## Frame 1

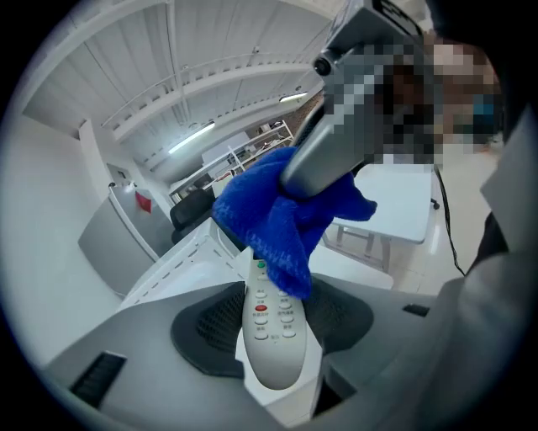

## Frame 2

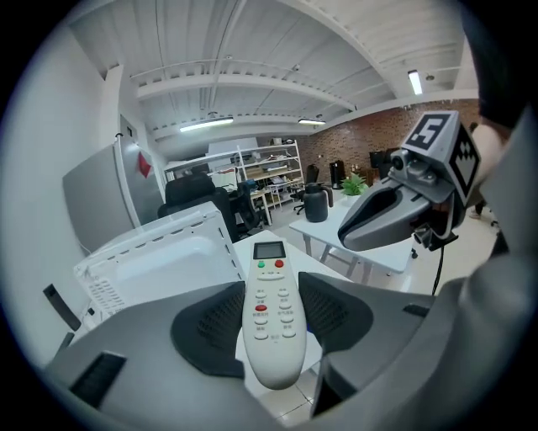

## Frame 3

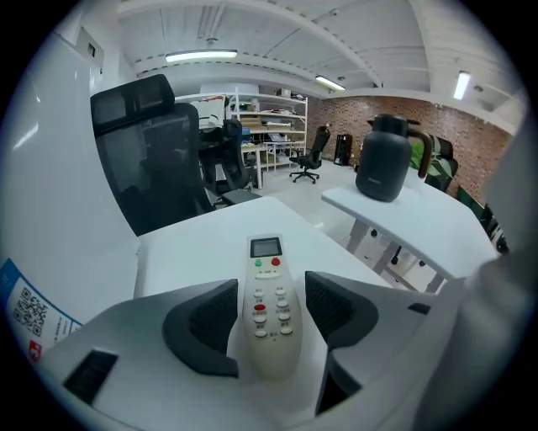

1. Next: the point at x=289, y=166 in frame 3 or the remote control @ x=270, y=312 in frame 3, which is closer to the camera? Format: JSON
{"value": "remote control @ x=270, y=312 in frame 3"}
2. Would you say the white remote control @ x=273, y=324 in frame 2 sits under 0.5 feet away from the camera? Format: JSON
{"value": true}
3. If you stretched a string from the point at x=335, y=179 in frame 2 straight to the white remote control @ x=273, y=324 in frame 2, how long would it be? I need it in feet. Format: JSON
{"value_ft": 17.7}
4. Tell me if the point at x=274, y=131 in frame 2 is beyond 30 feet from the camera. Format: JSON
{"value": false}
